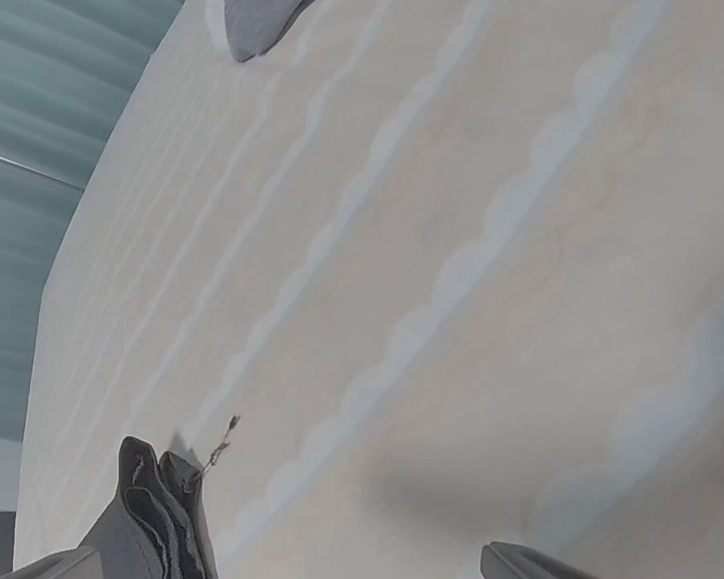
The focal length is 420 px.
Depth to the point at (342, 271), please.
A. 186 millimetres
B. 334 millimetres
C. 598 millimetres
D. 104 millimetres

A

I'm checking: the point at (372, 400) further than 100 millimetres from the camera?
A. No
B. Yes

B

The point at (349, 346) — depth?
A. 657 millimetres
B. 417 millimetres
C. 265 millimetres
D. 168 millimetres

D

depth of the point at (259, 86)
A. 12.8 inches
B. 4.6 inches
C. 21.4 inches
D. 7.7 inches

A

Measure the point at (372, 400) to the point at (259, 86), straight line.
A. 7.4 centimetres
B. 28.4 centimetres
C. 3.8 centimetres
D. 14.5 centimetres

B

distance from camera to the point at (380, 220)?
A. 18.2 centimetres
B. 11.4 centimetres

A

